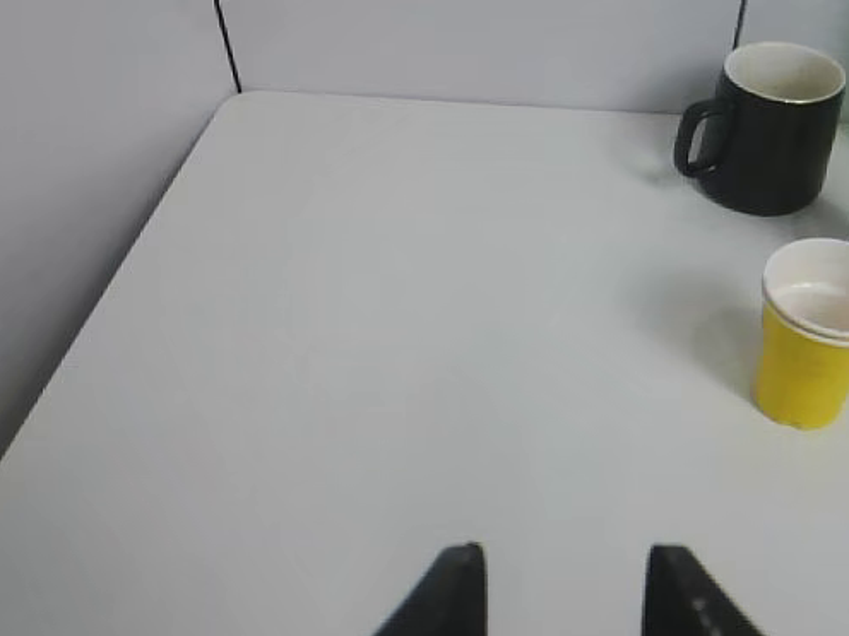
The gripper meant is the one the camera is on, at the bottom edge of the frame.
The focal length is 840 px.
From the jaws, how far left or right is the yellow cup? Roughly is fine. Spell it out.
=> fifteen centimetres to the right
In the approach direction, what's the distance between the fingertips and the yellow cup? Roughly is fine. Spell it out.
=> thirty-three centimetres
